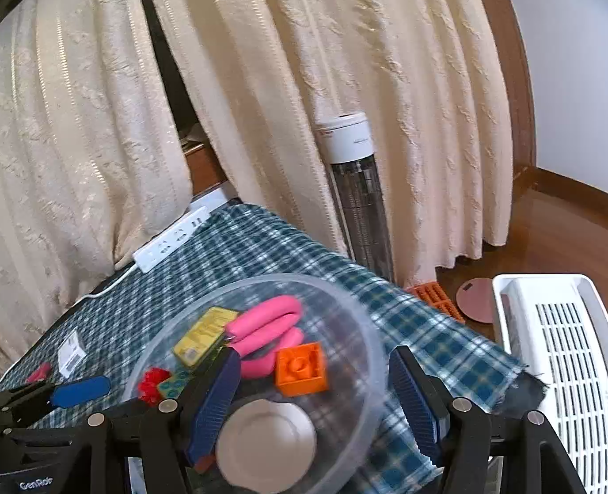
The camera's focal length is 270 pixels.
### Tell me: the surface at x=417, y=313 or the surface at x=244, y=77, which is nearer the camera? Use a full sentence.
The nearer to the camera, of the surface at x=417, y=313 and the surface at x=244, y=77, is the surface at x=417, y=313.

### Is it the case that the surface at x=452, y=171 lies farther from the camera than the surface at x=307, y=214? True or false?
True.

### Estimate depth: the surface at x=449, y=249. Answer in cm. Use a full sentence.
The camera sees the surface at x=449, y=249 at a depth of 108.6 cm.

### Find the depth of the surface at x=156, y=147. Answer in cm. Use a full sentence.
Judging by eye, the surface at x=156, y=147 is 42.7 cm from the camera.

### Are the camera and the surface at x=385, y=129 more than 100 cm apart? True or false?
False.

